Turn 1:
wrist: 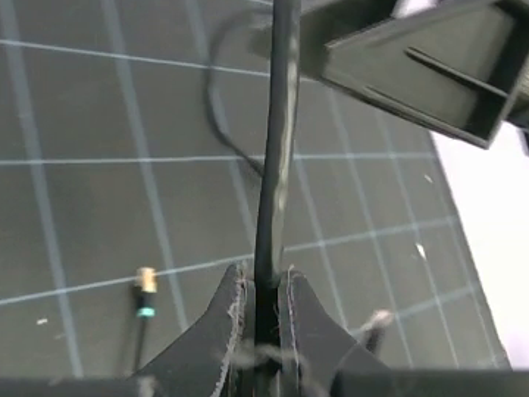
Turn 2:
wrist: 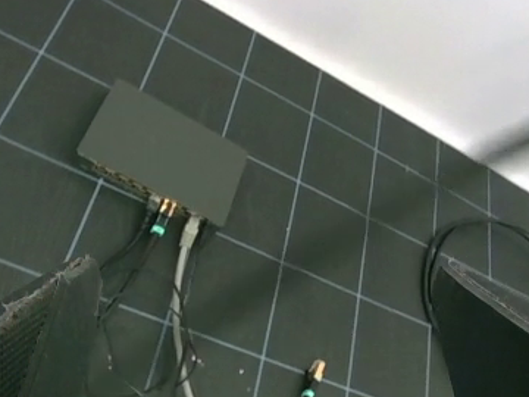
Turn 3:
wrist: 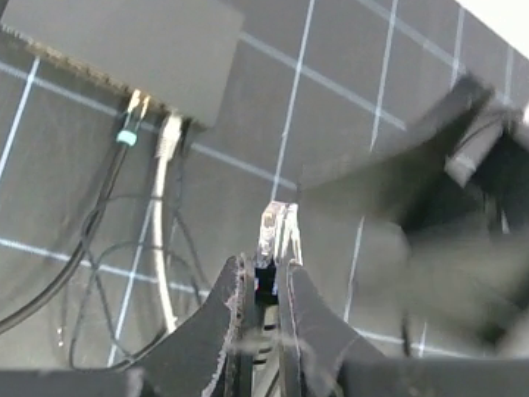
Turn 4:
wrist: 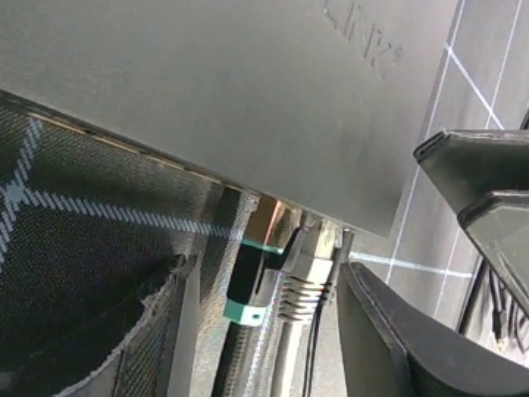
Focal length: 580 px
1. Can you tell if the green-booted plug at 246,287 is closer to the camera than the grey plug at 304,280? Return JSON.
{"answer": true}
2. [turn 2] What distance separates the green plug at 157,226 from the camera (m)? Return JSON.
{"answer_m": 0.551}
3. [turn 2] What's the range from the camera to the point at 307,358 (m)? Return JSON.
{"answer_m": 0.593}
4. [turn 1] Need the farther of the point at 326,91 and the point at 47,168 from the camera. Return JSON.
{"answer": "point at 326,91"}
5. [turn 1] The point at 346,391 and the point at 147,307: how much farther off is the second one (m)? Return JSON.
{"answer_m": 0.457}
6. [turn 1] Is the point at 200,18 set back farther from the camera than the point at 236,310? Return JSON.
{"answer": true}
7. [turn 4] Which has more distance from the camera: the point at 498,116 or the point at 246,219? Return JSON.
{"answer": "point at 498,116"}
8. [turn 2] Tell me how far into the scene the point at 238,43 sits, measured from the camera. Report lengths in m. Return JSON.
{"answer_m": 0.730}
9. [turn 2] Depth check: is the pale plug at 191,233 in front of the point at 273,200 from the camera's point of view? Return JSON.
{"answer": true}
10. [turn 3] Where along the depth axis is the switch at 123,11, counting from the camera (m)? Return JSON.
{"answer_m": 0.400}
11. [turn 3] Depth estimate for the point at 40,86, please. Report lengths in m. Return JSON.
{"answer_m": 0.387}
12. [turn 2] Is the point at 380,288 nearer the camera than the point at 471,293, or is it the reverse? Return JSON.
{"answer": "point at 471,293"}
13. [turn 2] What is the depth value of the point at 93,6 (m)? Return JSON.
{"answer_m": 0.642}
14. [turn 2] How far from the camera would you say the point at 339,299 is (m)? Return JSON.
{"answer_m": 0.644}
